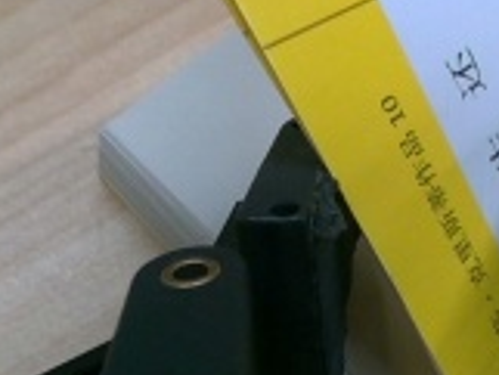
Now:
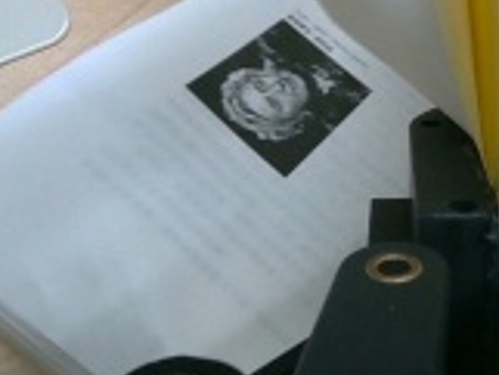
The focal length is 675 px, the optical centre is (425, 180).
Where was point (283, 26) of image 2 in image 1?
out of view
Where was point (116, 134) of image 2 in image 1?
out of view
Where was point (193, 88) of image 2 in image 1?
out of view
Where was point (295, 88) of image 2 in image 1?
out of view
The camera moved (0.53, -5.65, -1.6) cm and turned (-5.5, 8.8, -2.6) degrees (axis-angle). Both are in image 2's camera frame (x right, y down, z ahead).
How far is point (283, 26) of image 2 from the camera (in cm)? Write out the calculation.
Same point in image 1: out of view, so can't triangulate
Depth by eye ≈ 20.5 cm
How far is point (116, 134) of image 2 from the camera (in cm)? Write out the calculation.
Same point in image 1: out of view, so can't triangulate
Depth by eye ≈ 16.8 cm
